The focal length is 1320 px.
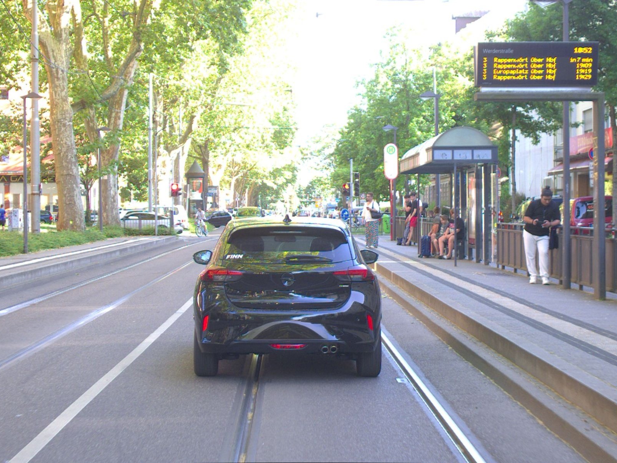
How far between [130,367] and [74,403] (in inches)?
92.8

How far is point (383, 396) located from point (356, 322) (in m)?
0.65

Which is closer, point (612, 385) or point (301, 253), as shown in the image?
point (612, 385)

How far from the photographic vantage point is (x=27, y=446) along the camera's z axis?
847 centimetres

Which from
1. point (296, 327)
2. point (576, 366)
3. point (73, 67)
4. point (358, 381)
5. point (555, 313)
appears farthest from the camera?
point (73, 67)

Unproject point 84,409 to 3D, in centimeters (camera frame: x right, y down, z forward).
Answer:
(-168, 133, 993)

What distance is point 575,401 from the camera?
9417 millimetres

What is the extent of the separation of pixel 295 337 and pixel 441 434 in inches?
89.1

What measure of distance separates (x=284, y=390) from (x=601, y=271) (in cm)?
909

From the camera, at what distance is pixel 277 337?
11.0 m

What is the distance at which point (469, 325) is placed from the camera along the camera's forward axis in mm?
15252

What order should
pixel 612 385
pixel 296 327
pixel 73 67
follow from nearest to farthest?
1. pixel 612 385
2. pixel 296 327
3. pixel 73 67

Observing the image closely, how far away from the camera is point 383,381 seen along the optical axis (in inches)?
452

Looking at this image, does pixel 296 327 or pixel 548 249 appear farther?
pixel 548 249

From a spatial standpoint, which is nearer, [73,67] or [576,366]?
[576,366]

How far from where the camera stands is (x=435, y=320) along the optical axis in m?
16.9

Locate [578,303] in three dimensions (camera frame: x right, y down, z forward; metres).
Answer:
(3.44, 0.92, 16.86)

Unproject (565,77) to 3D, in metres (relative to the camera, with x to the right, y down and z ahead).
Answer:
(3.44, -2.05, 17.73)

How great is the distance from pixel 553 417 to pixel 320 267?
274 centimetres

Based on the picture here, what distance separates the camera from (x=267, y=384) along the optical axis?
38.7ft

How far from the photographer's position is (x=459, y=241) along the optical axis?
32.0m

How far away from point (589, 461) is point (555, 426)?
113 cm

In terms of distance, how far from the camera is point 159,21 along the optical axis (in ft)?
196
